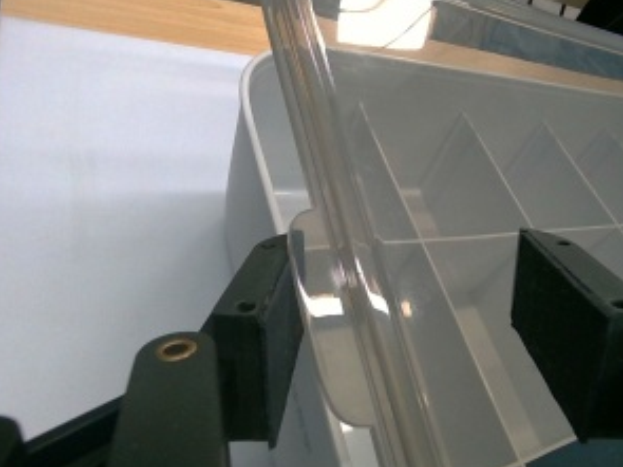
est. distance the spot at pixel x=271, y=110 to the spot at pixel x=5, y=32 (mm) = 164
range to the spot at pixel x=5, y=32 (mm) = 254
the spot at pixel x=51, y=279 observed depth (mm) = 183
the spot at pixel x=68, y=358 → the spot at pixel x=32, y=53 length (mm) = 168
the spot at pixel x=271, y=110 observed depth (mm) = 188
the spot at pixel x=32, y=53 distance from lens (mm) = 250
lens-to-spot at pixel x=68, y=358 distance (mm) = 168
